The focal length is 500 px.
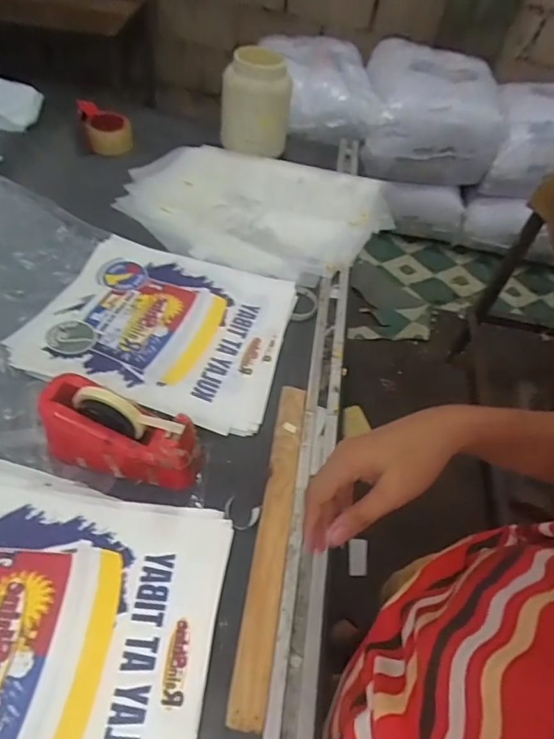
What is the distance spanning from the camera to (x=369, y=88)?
2.029m

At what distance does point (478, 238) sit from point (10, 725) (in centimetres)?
255.2

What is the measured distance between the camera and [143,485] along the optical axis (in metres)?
0.653

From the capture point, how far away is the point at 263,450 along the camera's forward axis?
0.718 m

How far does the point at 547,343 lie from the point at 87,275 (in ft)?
5.124

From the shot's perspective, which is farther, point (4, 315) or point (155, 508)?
point (4, 315)

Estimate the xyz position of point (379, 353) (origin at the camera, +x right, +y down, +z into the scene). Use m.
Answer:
(0.402, -0.064, 1.949)

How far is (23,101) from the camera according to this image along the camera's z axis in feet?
4.458

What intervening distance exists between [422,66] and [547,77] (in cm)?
53.8

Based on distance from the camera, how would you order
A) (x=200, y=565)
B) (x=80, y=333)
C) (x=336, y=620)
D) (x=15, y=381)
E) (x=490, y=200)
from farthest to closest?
(x=490, y=200) > (x=336, y=620) > (x=80, y=333) > (x=15, y=381) > (x=200, y=565)

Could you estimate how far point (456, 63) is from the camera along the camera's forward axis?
6.929ft

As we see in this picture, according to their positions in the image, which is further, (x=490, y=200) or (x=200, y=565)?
(x=490, y=200)

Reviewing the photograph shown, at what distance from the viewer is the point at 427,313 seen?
2095 millimetres

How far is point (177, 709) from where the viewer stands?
49.7 cm

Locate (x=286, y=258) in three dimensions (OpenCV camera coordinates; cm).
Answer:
(1.9, -23.1, 102.9)

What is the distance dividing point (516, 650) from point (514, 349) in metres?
1.638

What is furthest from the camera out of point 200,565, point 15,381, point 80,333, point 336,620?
point 336,620

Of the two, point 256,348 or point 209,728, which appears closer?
point 209,728

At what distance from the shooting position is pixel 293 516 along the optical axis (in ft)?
2.092

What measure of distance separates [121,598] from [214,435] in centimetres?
24.4

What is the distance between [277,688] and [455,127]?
6.743ft

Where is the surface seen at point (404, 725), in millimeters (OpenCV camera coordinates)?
(100, 281, 391)

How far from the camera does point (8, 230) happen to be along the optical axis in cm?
99.6
